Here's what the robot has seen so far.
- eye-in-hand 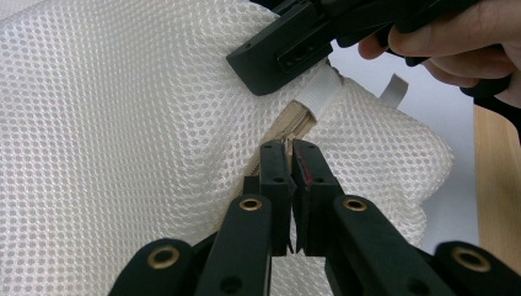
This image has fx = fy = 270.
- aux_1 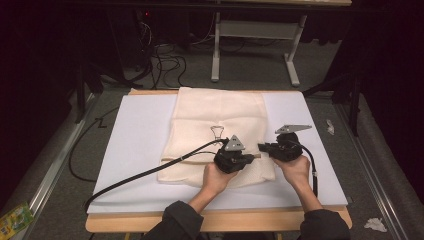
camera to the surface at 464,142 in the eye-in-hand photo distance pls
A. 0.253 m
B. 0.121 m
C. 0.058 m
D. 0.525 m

A

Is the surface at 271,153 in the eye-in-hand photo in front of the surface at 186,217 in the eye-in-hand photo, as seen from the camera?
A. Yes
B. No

A

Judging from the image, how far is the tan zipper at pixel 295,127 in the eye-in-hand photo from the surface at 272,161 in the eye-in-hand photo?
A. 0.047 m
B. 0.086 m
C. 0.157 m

A

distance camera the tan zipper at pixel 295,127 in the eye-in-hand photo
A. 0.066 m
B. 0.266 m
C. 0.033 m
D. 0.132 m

D

